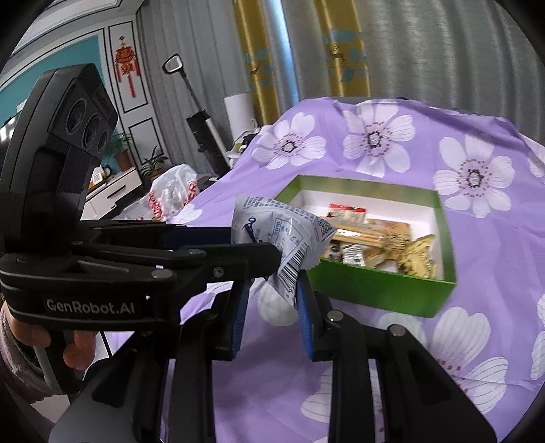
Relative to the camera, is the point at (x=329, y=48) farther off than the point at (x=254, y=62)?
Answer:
no
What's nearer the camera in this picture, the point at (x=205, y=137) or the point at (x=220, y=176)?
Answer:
the point at (x=205, y=137)
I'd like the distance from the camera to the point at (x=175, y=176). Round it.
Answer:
about 79 cm
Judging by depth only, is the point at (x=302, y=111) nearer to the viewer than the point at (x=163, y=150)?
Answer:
yes
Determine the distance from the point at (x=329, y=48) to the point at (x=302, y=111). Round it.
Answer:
about 48 cm
